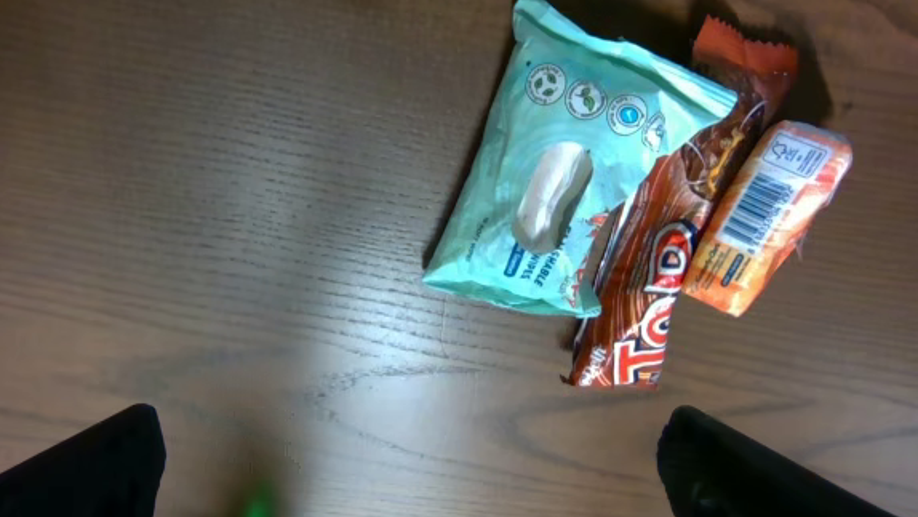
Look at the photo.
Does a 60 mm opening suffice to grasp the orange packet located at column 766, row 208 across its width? Yes.
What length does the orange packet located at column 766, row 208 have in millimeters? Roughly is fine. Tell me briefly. Probably 79 mm.
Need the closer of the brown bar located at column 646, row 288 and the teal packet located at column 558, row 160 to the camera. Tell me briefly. It's the teal packet.
